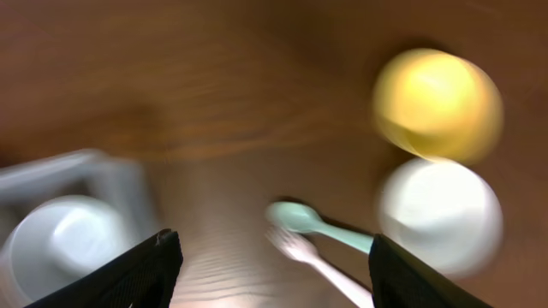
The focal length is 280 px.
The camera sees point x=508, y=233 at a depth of 350 millimeters.
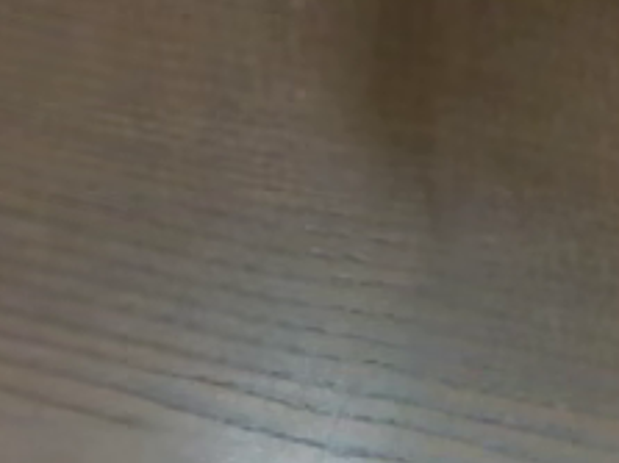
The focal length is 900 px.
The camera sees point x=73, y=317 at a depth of 254 millimeters.
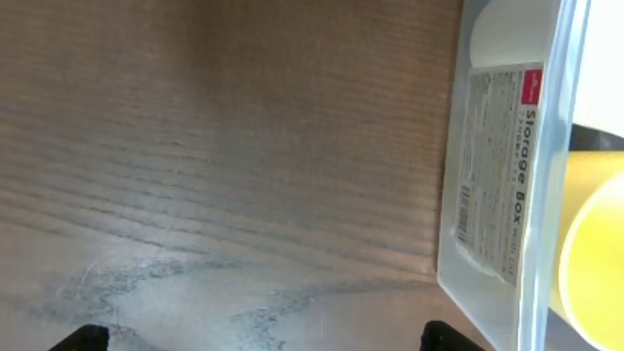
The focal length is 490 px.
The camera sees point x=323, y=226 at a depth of 259 millimeters.
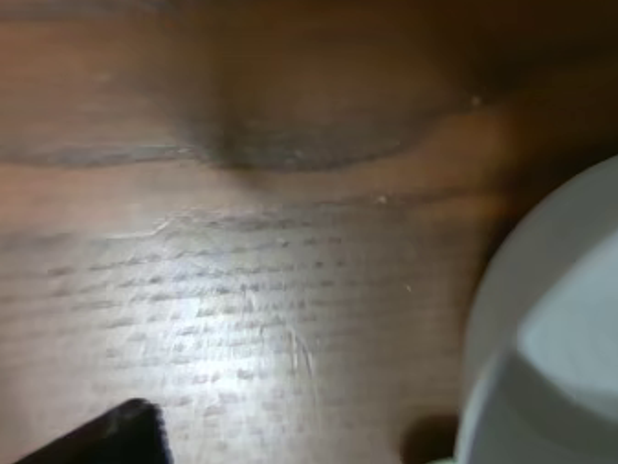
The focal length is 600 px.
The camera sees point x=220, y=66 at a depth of 126 millimeters.
